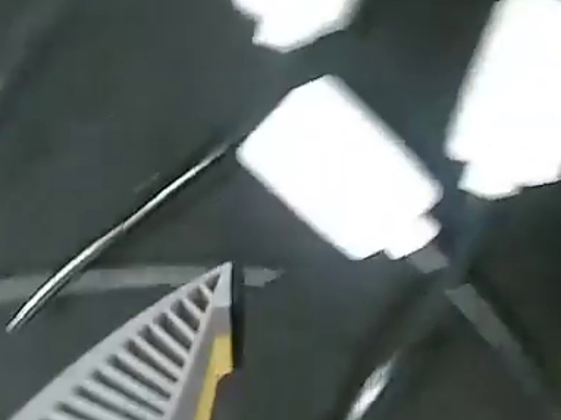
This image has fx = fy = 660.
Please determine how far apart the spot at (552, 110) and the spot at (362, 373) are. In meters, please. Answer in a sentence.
The estimated distance from the spot at (362, 373) to the spot at (552, 110) is 0.101 m.

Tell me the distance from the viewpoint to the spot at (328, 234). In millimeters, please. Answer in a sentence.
The range from the camera to the spot at (328, 234) is 217 mm.

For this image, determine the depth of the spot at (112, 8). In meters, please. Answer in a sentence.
The range from the camera to the spot at (112, 8) is 0.228 m.

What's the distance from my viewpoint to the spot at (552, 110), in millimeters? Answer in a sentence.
From the viewpoint of this photo, the spot at (552, 110) is 194 mm away.

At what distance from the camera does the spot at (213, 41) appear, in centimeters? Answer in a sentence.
The spot at (213, 41) has a depth from the camera of 22.2 cm.

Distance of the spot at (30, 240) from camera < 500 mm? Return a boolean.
True

